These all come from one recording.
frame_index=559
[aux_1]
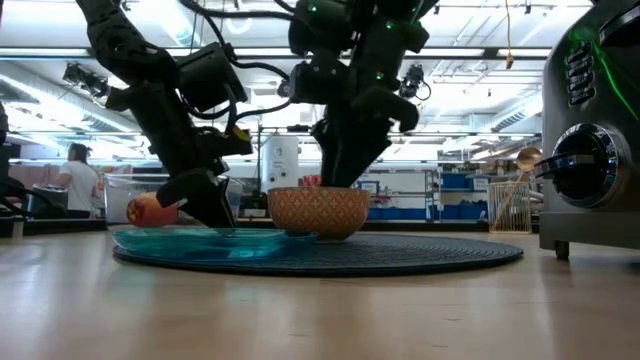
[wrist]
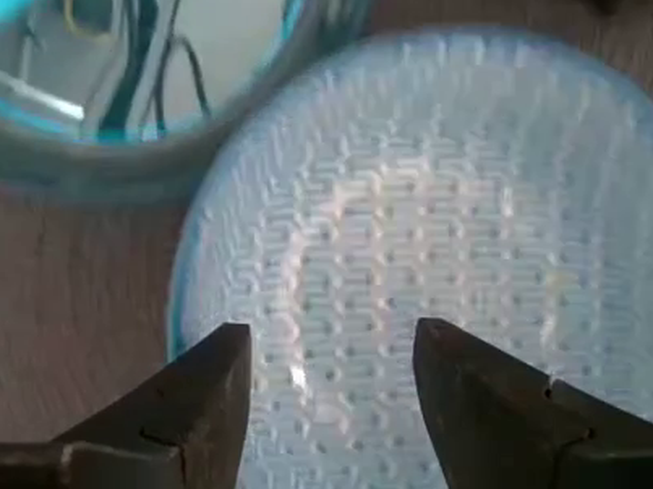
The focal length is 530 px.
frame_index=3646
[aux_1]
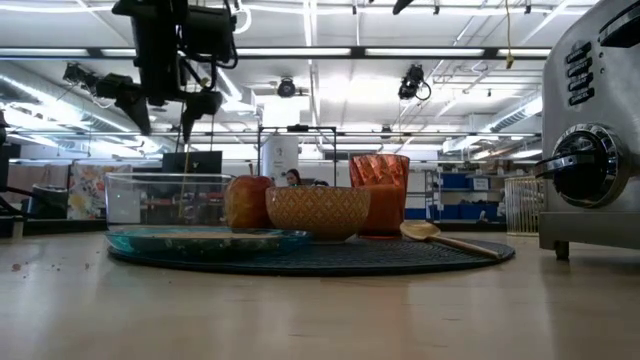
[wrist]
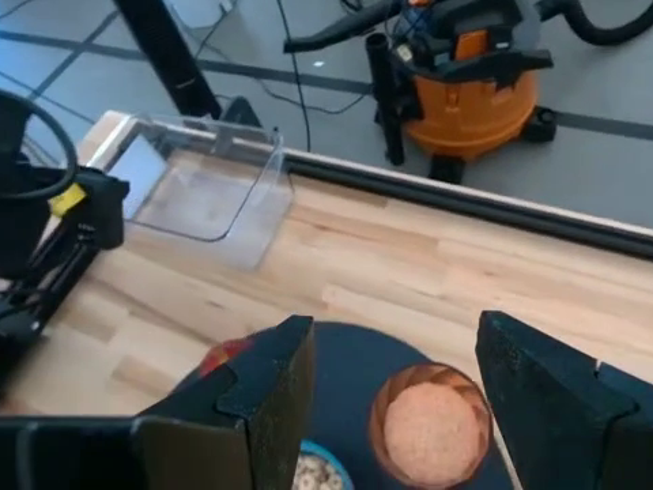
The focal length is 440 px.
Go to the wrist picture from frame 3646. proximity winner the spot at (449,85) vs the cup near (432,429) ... The cup near (432,429)
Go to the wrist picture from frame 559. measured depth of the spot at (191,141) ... 15.1cm
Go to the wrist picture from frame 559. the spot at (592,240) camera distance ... 11.8cm
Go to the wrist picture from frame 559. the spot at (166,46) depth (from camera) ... 15.0cm
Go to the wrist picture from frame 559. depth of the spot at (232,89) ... 15.3cm
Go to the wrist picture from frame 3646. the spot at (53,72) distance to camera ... 264.6cm
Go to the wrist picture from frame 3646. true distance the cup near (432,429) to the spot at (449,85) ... 111.6cm
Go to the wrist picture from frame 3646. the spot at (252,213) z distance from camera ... 49.2cm
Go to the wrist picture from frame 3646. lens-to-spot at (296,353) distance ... 8.4cm
